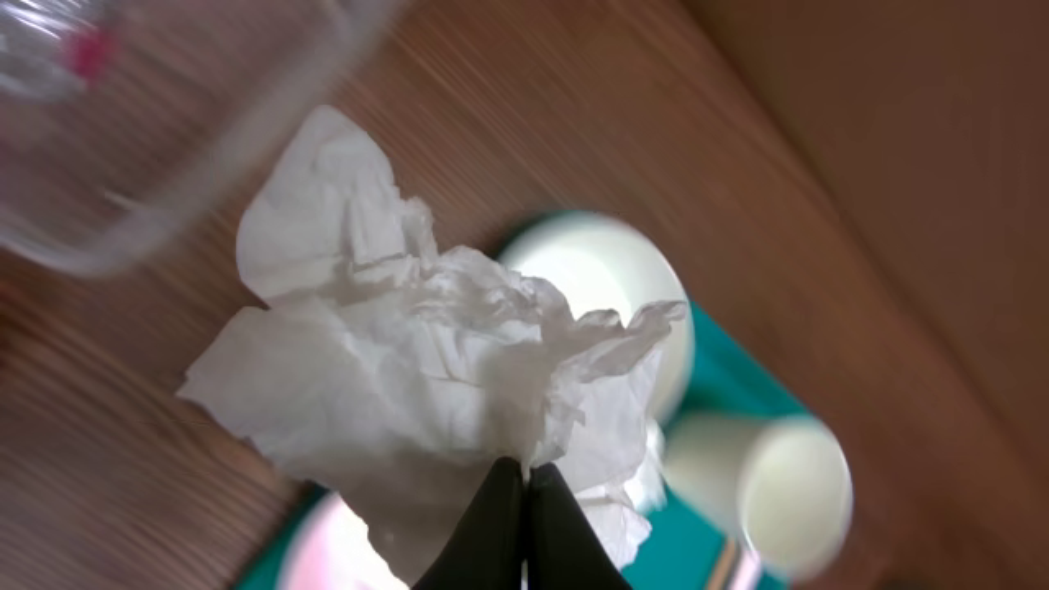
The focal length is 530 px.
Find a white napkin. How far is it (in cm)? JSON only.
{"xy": [381, 410], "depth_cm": 10.0}
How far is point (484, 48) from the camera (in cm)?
30.6
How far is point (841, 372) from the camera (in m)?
0.410
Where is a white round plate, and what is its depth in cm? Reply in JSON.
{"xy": [581, 248], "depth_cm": 30.6}
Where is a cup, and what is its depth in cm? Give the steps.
Position in the image: (756, 469)
Opposite edges: (723, 529), (813, 419)
Apparent size = √((813 − 723)² + (529 − 419)²) = 142 px
True size ≈ 7.5 cm
Depth = focal length × true size ÷ apparent size = 530 × 7.5 ÷ 142 = 28.0 cm
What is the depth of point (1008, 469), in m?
0.490
